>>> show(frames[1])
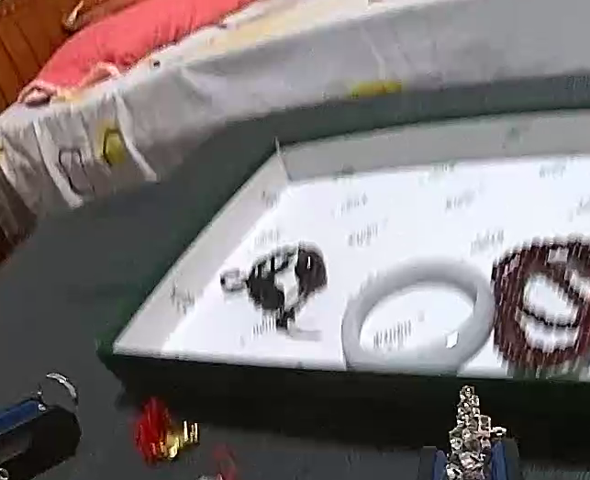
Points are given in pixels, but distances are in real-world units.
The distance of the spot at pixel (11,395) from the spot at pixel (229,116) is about 52.2 centimeters.
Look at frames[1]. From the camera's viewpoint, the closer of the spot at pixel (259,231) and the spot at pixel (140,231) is the spot at pixel (259,231).
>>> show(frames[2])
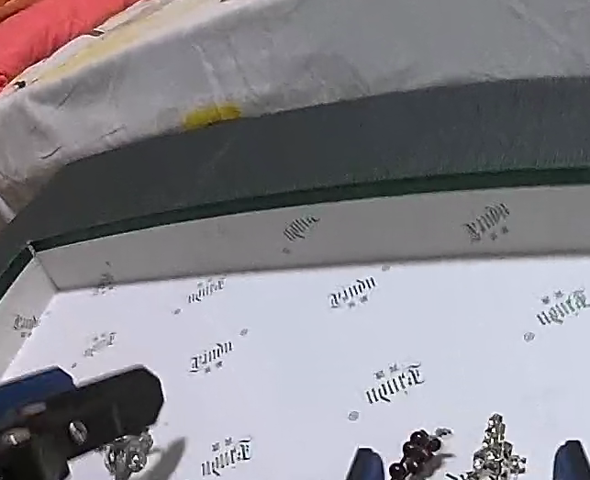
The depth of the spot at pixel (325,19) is 43.5 centimeters.
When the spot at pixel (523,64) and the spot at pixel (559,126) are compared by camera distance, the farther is the spot at pixel (523,64).
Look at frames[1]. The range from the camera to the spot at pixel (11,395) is 36.4 centimeters.
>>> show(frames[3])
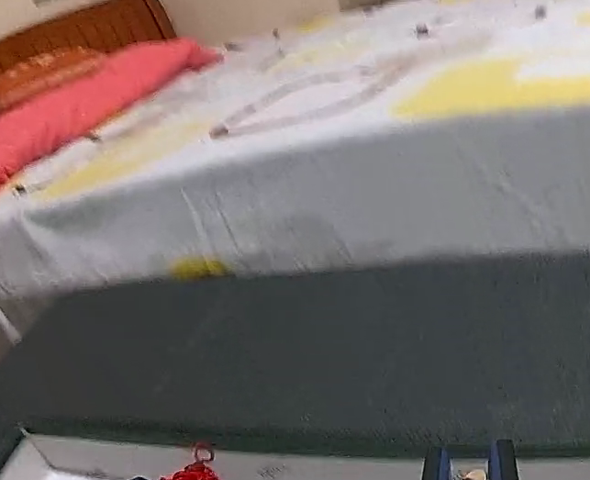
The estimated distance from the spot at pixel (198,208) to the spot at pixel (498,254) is 28.2 centimeters.
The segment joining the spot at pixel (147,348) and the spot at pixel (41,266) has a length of 34.7 centimeters.
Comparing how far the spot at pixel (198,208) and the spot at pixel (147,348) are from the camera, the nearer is the spot at pixel (147,348).
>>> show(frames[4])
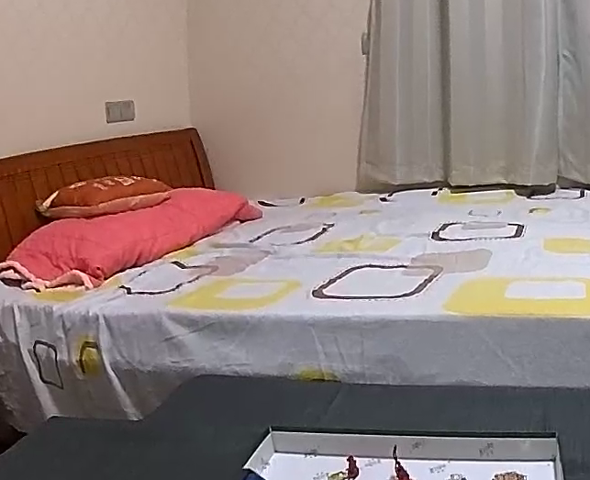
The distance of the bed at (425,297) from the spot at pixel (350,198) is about 138.3 centimeters.
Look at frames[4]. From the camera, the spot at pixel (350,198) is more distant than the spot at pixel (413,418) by 157.8 centimeters.
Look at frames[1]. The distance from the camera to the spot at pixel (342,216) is 35.2 centimeters.
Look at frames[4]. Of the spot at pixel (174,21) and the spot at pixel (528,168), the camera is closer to the spot at pixel (528,168).
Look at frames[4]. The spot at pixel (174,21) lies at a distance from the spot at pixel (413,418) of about 240.3 centimeters.
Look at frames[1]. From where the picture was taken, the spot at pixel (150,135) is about 91.3 centimeters away.
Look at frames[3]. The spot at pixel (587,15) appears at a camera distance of 74.7 centimeters.
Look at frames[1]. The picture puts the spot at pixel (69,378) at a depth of 34.1 centimeters.
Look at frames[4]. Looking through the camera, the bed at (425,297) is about 90.8 centimeters away.
